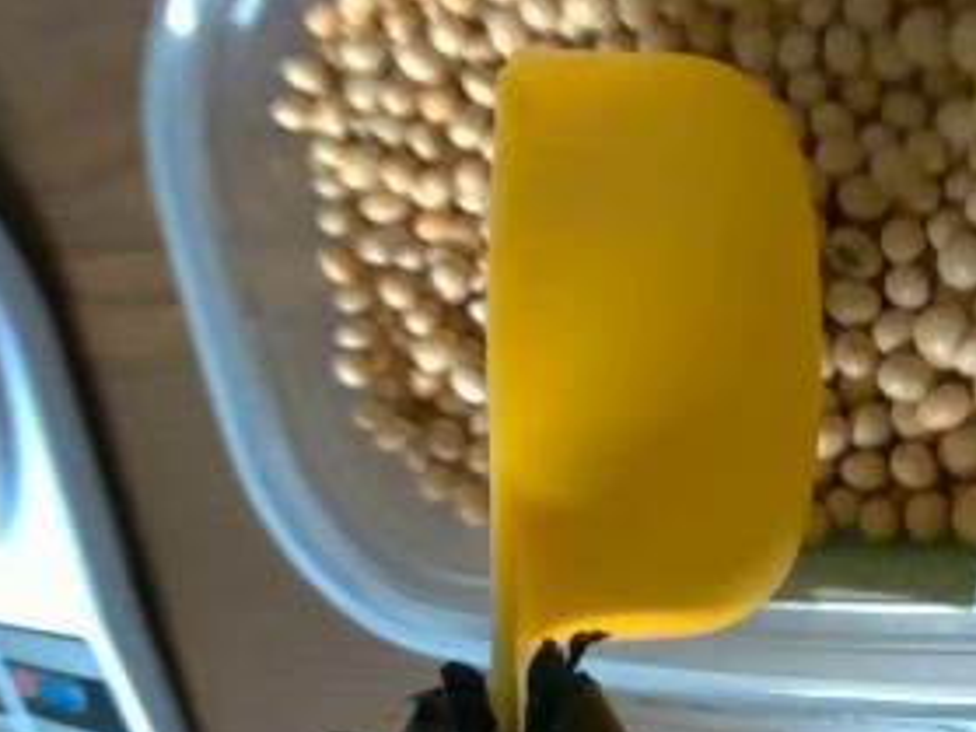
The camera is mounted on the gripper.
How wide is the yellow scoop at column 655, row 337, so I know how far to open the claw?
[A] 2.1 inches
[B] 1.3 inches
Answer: B
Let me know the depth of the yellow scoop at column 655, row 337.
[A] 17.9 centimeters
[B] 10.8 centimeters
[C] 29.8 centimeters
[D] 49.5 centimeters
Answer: B
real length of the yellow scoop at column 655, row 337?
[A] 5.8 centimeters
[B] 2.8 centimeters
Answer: A
